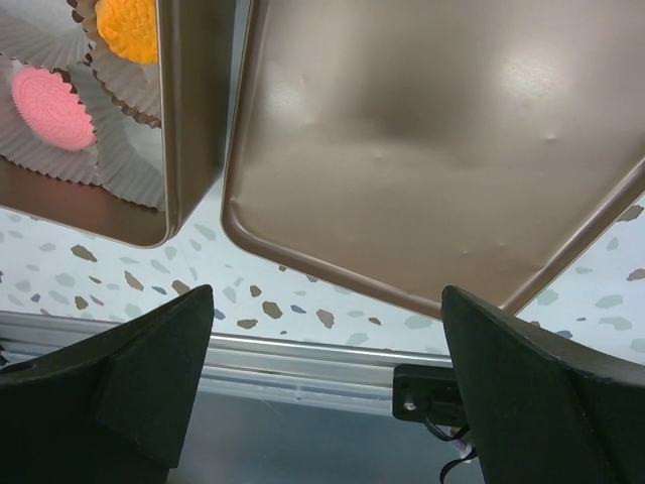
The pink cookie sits 18.2 centimetres from the gripper's fingertips.
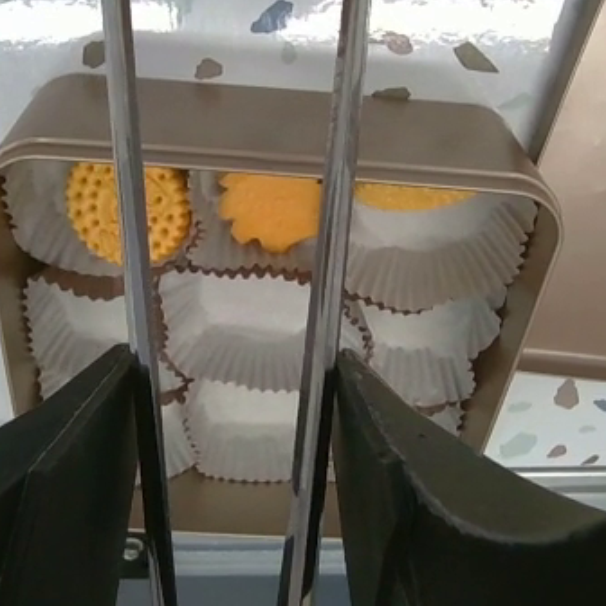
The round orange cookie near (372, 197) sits 12.8 centimetres from the gripper's fingertips.
